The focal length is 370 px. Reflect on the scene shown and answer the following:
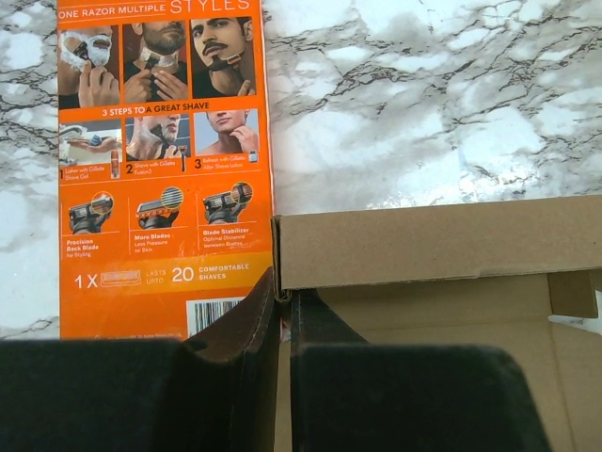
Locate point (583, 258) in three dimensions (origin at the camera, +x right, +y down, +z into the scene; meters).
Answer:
(0.079, 0.008, 0.102)

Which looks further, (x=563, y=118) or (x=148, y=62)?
(x=563, y=118)

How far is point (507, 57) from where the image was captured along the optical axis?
0.655 feet

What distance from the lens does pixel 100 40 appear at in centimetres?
17.5

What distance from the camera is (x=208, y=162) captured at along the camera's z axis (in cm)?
16.9

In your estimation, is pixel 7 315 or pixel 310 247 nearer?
pixel 310 247

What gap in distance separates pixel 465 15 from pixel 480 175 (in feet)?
0.30

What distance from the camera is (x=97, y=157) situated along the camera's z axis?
169mm

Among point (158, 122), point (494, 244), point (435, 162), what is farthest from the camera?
point (435, 162)

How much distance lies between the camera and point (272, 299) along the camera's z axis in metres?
0.11

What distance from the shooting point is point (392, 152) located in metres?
0.20

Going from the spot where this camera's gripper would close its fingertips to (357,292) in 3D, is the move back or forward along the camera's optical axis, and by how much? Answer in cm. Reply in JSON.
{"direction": "forward", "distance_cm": 3.7}

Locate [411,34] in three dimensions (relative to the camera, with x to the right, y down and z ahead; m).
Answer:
(0.059, -0.108, 0.201)

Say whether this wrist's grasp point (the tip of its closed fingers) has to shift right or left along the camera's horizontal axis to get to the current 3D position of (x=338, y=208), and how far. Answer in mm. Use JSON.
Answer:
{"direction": "right", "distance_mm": 24}

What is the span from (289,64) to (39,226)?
0.519ft

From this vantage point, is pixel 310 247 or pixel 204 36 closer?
pixel 310 247

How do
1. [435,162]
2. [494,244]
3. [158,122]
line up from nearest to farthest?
[494,244] → [158,122] → [435,162]

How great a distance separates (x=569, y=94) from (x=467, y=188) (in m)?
0.08

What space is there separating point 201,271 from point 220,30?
0.377 feet

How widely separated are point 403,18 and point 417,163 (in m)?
0.08

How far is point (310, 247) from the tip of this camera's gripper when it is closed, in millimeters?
44

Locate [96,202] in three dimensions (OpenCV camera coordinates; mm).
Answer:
(-95, -13, 167)

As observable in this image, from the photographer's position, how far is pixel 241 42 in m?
0.17

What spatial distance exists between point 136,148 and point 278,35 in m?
0.10

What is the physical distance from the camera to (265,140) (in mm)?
170

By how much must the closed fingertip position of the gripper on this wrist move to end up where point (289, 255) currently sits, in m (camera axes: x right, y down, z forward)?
(0.002, -0.011, -0.041)

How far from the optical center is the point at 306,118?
0.20 metres
